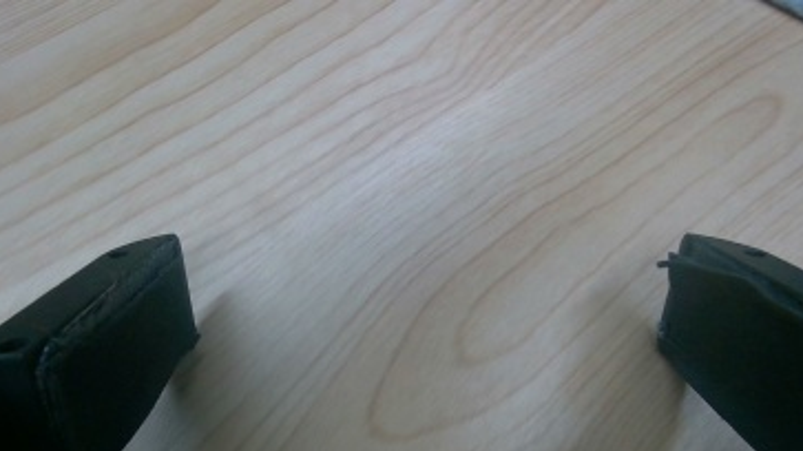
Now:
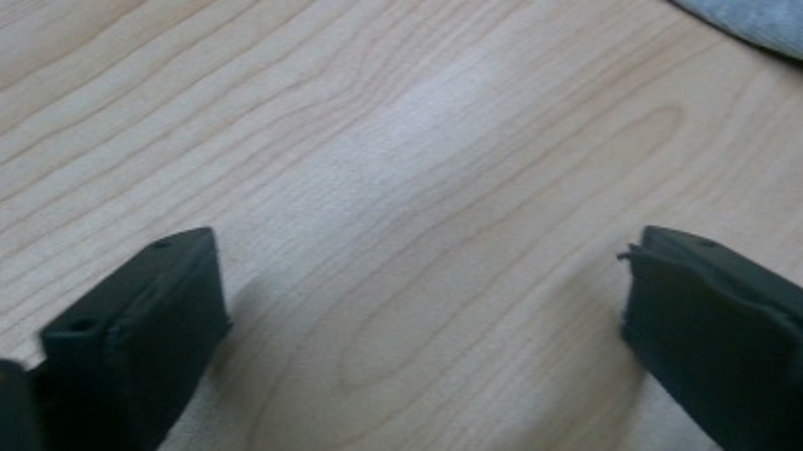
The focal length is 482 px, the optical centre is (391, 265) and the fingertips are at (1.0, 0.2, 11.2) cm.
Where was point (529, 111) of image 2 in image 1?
[626, 99]
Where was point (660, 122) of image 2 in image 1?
[760, 110]
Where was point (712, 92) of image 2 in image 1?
out of view
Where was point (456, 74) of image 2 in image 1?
[552, 61]
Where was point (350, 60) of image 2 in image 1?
[448, 46]
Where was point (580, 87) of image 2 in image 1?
[677, 75]
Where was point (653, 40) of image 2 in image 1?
[746, 33]
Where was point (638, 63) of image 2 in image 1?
[732, 54]
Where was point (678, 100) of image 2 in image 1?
[776, 89]
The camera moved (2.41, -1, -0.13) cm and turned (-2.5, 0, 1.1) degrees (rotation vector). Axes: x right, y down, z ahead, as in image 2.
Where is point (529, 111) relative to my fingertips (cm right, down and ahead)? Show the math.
In image 1: (626, 99)
Lens distortion: small
Without the rotation = (626, 99) rotated by (2.5, 0, -1.1) degrees = (626, 71)
Shift in x = 626 - 529 = 97 px
Pixels from centre = 626 - 391 = 235 px
Depth = (focal length * move right - pixels from centre * move ahead) / shift = (482 * 2.41 - 235 * (-0.13)) / 97 = (1161.62 - (-30.55)) / 97 = 1192.17 / 97 = 12.3 cm
Right of the camera = (x - centre x) * depth / focal length = (529 - 391) * 12.3 / 482 = 3.5 cm
Down from the camera = (y - centre y) * depth / focal length = (111 - 265) * 12.3 / 482 = -3.9 cm
Offset = (right, down, depth) - fingertips = (3.5, -3.9, 12.3) - (1.0, 0.2, 11.2) = (2.5, -4.1, 1.1) cm
Between the fingers? no
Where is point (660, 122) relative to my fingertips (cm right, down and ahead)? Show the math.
In image 1: (760, 110)
Lens distortion: small
Without the rotation = (760, 110) rotated by (2.5, 0, -1.1) degrees = (762, 79)
Shift in x = 762 - 660 = 102 px
Pixels from centre = 762 - 391 = 371 px
Depth = (focal length * move right - pixels from centre * move ahead) / shift = (482 * 2.41 - 371 * (-0.13)) / 102 = (1161.62 - (-48.23)) / 102 = 1209.85 / 102 = 11.9 cm
Right of the camera = (x - centre x) * depth / focal length = (660 - 391) * 11.9 / 482 = 6.6 cm
Down from the camera = (y - centre y) * depth / focal length = (122 - 265) * 11.9 / 482 = -3.5 cm
Offset = (right, down, depth) - fingertips = (6.6, -3.5, 11.9) - (1.0, 0.2, 11.2) = (5.6, -3.7, 0.7) cm
Between the fingers? no
